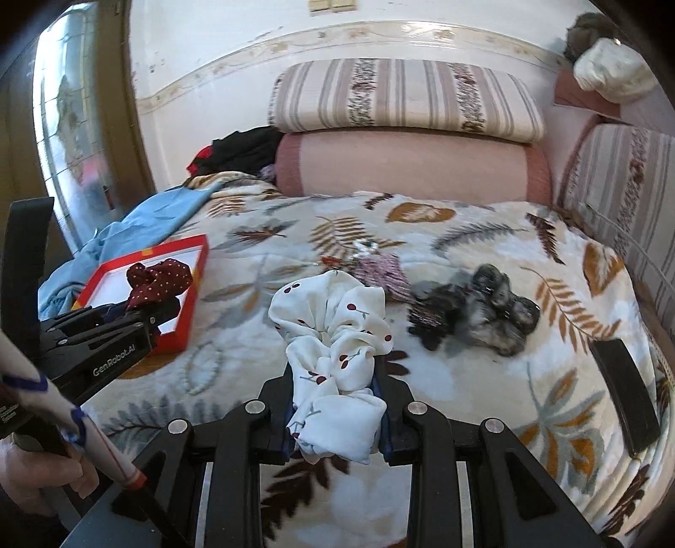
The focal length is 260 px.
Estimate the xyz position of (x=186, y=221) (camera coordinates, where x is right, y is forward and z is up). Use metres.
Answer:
(-0.388, 0.594, 0.185)

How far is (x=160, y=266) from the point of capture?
0.583ft

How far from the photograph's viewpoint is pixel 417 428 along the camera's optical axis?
67 millimetres

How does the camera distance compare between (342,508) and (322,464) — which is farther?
(322,464)

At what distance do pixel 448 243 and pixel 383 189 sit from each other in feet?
1.009

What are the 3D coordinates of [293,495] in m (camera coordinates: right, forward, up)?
(-0.028, 0.142, -0.146)

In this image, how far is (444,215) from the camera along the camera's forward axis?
483mm

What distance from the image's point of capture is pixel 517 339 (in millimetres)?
200

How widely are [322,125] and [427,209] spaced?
1.156ft

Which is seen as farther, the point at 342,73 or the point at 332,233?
the point at 342,73

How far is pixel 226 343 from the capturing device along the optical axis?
266 millimetres

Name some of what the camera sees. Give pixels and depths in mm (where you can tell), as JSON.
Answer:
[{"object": "box", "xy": [194, 291]}, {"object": "red scrunchie", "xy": [158, 280], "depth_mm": 170}]

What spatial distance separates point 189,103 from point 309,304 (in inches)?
52.12

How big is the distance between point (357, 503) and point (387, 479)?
28 millimetres

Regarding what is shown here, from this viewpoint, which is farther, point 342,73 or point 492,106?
point 342,73

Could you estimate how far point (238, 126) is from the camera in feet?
2.888

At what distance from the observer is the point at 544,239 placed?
1.245 ft

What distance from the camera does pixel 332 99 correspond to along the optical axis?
528 mm
